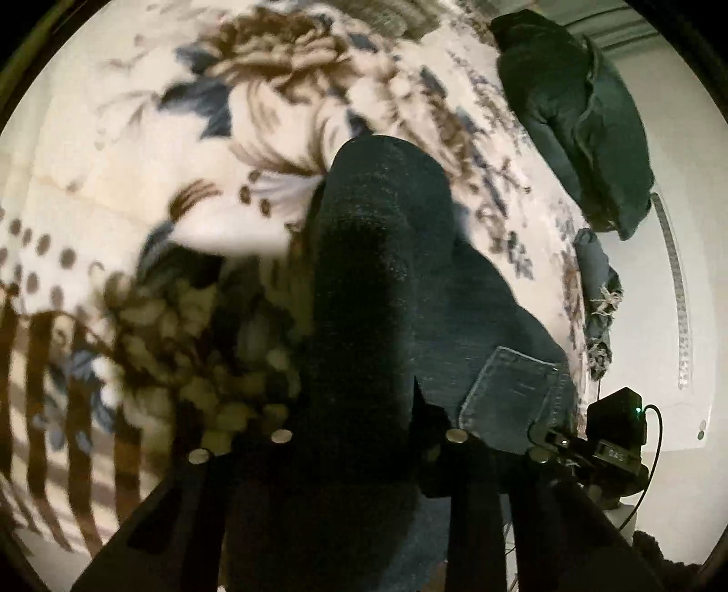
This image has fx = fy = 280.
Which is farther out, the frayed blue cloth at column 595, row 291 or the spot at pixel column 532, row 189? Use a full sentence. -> Between the frayed blue cloth at column 595, row 291 and the spot at pixel column 532, row 189, the more distant from the lens is the frayed blue cloth at column 595, row 291.
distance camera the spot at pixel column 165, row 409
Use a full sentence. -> The distance from the camera to the spot at pixel column 165, row 409 is 9.5 centimeters.
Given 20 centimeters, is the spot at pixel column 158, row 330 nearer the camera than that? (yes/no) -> yes
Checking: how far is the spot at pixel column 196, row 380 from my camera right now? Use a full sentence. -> The spot at pixel column 196, row 380 has a depth from the camera of 10.6 centimeters.
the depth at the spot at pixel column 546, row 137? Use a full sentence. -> From the lens, the spot at pixel column 546, row 137 is about 40.2 centimeters away.
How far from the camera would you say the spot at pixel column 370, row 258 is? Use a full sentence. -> Looking through the camera, the spot at pixel column 370, row 258 is about 9.7 centimeters away.
